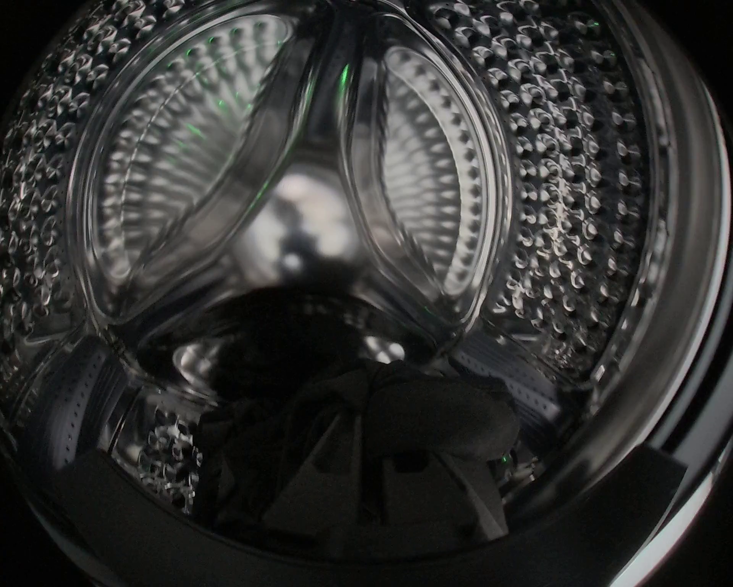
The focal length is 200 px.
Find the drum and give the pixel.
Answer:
(573, 153)

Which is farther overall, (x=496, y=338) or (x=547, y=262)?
(x=496, y=338)

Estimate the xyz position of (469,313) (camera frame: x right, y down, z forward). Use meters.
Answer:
(0.155, 0.030, 0.274)

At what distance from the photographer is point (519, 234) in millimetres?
215

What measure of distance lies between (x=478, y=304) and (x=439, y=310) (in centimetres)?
7.5

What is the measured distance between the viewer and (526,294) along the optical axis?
8.41 inches

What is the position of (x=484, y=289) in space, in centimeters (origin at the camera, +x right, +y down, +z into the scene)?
(17.7, -0.6, 26.9)

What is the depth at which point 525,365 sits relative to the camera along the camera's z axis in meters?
0.180

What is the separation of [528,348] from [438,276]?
15.0cm

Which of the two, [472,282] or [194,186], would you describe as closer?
[194,186]

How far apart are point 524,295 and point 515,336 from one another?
56mm

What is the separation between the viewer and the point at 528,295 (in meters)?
0.210

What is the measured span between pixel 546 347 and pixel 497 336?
0.227 ft

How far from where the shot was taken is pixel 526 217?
7.85 inches

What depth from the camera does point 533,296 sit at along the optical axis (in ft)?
0.673

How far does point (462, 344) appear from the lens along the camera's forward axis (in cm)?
24.7

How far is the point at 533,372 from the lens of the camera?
6.54 inches
